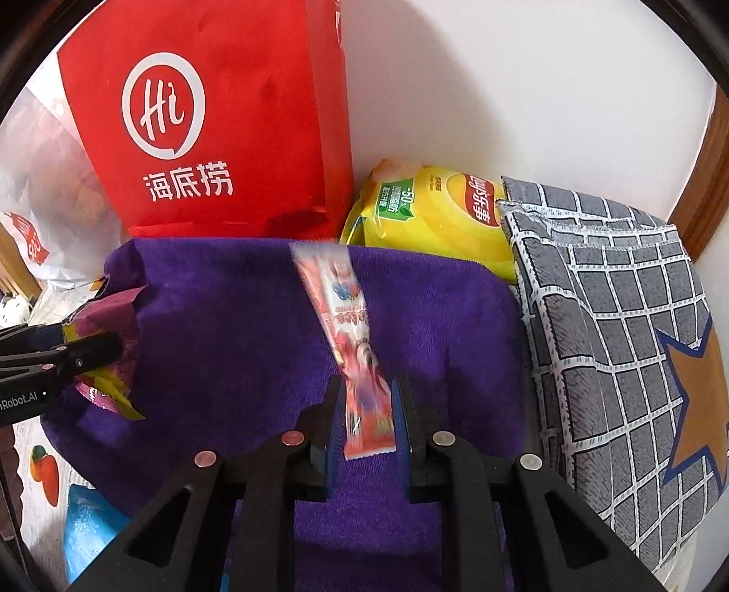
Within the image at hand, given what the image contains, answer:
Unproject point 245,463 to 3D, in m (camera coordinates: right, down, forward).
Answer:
(-0.032, 0.045, 0.063)

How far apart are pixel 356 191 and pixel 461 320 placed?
6.86 inches

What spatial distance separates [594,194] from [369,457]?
1.169ft

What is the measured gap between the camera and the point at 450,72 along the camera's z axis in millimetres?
186

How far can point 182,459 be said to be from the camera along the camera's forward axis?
0.132 meters

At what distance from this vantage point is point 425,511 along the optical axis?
0.115 meters

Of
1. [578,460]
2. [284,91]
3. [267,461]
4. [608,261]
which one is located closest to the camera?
[267,461]

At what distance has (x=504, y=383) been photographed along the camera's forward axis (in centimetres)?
13.1

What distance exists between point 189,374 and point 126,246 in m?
0.158

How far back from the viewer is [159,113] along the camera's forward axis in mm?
125

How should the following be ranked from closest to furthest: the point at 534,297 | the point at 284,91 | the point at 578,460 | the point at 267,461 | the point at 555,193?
the point at 267,461, the point at 578,460, the point at 284,91, the point at 534,297, the point at 555,193

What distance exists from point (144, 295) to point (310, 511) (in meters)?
0.234

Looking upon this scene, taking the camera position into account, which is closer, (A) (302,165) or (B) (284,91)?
(B) (284,91)

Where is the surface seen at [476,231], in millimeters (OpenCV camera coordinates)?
(85, -50, 204)

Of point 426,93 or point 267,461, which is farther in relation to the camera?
point 426,93

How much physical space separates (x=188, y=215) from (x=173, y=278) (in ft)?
0.205

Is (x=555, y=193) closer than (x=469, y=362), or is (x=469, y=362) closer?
(x=469, y=362)

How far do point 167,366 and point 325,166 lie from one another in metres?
0.179

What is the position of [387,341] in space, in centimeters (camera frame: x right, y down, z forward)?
(1.4, 2.8, 17.9)

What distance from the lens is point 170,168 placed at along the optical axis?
0.161 metres

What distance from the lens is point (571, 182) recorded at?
0.241 m

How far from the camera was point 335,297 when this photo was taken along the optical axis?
0.169 meters

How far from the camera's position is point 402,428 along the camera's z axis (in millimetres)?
79
